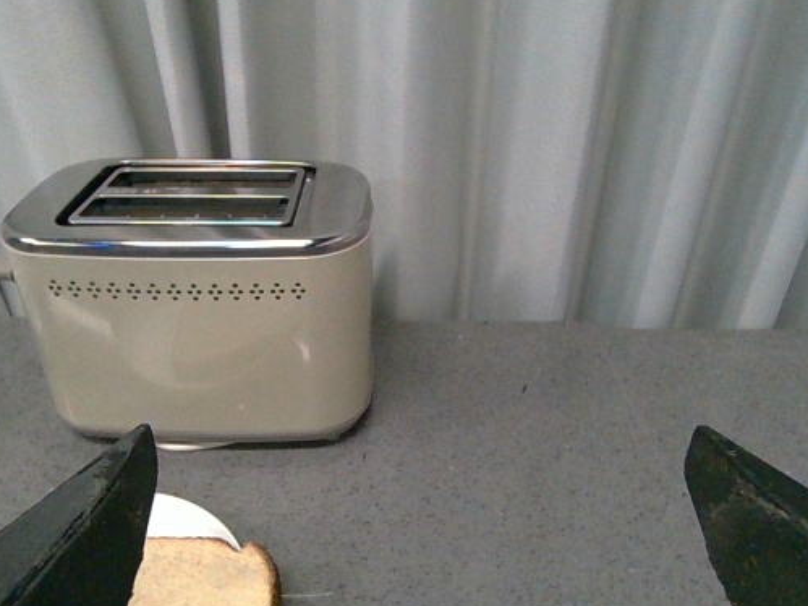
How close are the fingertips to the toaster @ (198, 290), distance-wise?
13.2 inches
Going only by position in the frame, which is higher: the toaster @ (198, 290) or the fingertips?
the toaster @ (198, 290)
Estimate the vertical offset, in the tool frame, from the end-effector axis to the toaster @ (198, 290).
down by 5.3 inches
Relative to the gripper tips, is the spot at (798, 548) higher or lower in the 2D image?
lower
